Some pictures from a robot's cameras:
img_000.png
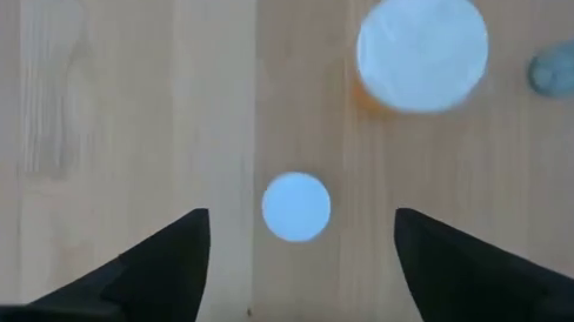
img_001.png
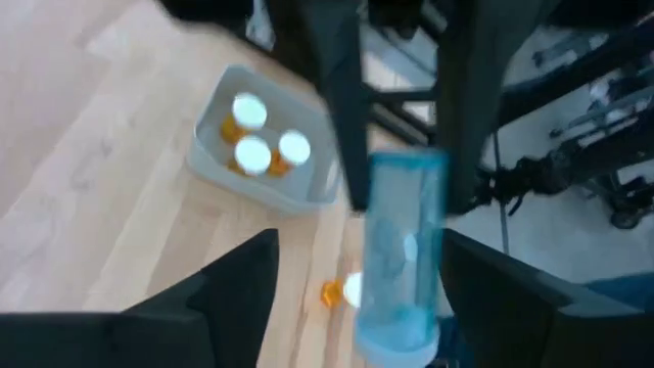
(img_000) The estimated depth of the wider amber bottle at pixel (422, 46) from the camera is 13.1 centimetres.
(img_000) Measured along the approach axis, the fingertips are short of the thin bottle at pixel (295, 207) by 3.2 centimetres.
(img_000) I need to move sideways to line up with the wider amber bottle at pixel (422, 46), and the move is 4.3 centimetres right.
